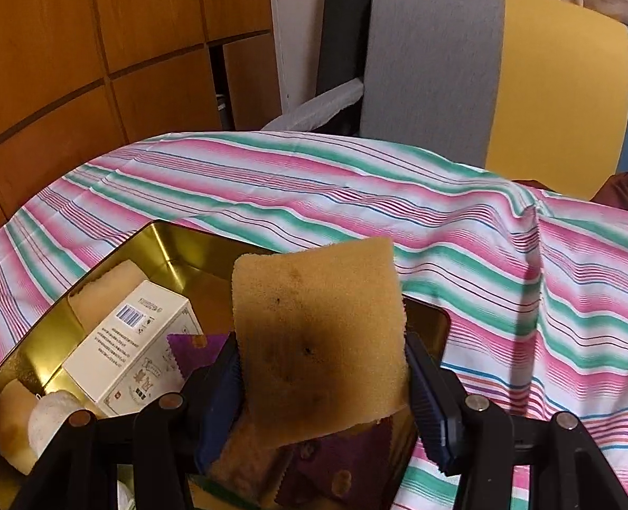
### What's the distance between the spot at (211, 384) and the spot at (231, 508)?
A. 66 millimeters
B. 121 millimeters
B

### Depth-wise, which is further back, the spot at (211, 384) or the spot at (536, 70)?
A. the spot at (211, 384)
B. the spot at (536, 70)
B

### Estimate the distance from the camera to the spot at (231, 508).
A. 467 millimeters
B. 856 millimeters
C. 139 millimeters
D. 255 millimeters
C

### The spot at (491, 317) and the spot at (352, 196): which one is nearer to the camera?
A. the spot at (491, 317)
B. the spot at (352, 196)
A

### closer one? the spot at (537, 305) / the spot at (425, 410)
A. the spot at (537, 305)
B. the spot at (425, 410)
B

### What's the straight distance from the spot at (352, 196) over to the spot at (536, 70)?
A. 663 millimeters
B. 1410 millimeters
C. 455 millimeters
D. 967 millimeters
A

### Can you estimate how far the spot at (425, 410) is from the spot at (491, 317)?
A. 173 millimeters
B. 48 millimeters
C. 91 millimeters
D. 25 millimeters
A

